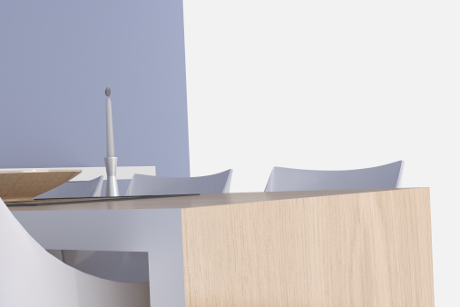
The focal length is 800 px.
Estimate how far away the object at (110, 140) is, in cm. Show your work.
Edges: (110, 88), (112, 196)
True span ≈ 33.7 cm
Span in pixels = √((112 - 110)² + (196 - 88)²) = 108 px
Distance from the camera = focal length · true span / span in pixels = 800 · 33.7 / 108 = 249.6 cm
